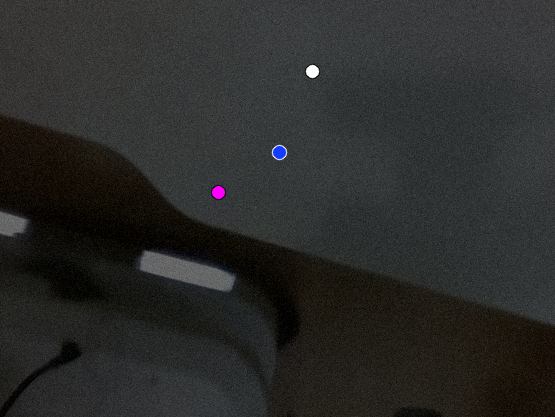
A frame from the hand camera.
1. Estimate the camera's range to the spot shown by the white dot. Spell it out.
four hundred thirty-two millimetres
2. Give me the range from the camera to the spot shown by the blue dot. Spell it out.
four hundred forty millimetres
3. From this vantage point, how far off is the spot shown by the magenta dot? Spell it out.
four hundred forty-five millimetres
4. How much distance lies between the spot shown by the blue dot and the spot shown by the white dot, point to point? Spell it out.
forty-five millimetres
